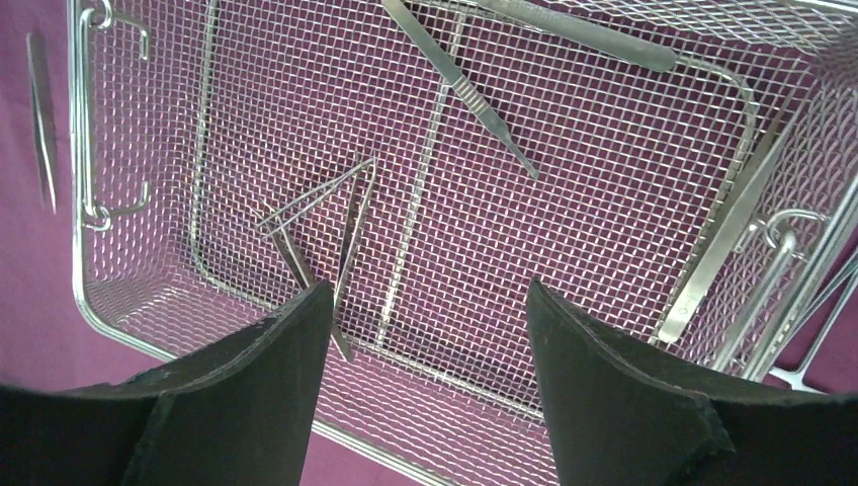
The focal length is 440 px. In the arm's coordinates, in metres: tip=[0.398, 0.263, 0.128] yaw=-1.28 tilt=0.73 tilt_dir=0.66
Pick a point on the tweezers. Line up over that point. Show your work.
Tweezers: at (39, 88)
Where the gripper would land: (486, 233)
Offset right in the picture ≈ -0.335 m
Offset up in the picture ≈ 0.090 m
Picture right, in the arm's axes = (cos(yaw), sin(yaw)) = (cos(-1.28), sin(-1.28)) = (0.287, -0.958)
Picture up, in the arm's axes = (-sin(yaw), cos(yaw)) = (0.958, 0.287)
Move = offset right × picture right + offset up × picture up = -0.335 × (0.287, -0.958) + 0.090 × (0.958, 0.287) = (-0.010, 0.347) m
New position = tip + move = (0.398, 0.263) + (-0.010, 0.347) = (0.388, 0.610) m
Distance to move = √((-0.010)² + 0.347²) = 0.347 m
Lined up already (within 0.02 m)? 0.347 ≥ 0.02, so no
